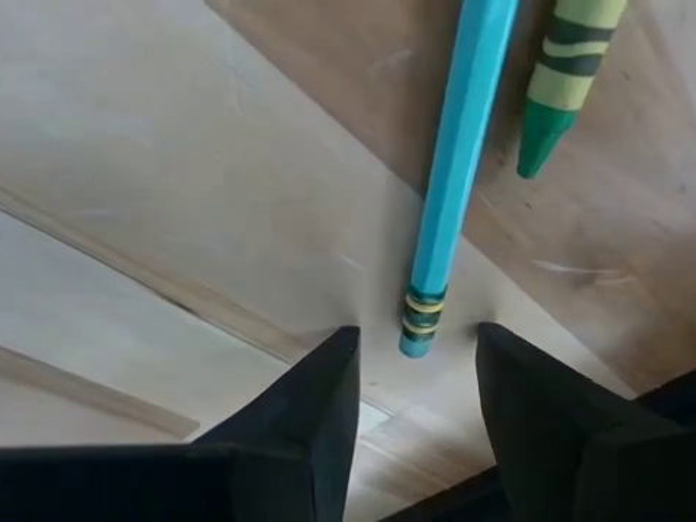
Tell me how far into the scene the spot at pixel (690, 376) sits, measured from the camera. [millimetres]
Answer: 119mm
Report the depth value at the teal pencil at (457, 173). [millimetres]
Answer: 74mm
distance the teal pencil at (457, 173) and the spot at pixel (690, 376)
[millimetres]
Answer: 97mm
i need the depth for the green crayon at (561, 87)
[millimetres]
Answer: 65mm
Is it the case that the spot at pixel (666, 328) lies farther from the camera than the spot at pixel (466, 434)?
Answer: no
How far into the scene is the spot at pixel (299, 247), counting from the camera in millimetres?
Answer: 91mm
